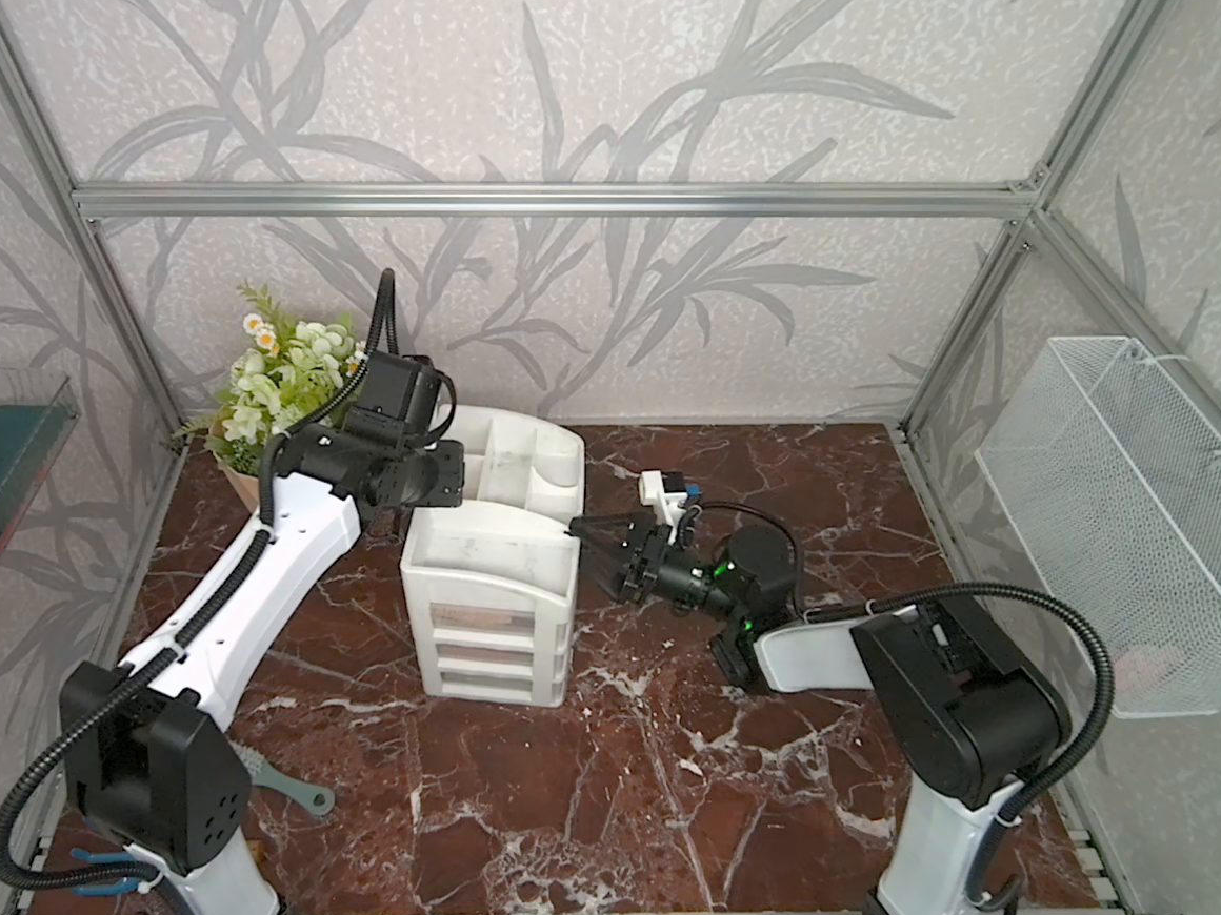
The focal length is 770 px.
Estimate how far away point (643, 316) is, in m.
1.13
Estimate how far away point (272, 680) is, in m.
0.95
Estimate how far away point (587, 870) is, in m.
0.82
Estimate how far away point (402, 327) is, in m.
1.14
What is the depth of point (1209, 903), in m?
0.75
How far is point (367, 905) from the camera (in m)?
0.80
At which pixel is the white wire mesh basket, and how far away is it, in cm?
(1203, 566), 61.8 cm
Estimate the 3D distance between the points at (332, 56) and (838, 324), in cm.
77.5
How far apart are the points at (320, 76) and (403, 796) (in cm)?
81.5
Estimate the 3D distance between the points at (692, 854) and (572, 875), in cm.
13.1
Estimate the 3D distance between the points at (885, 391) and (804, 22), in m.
0.59
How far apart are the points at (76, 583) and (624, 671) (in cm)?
71.8
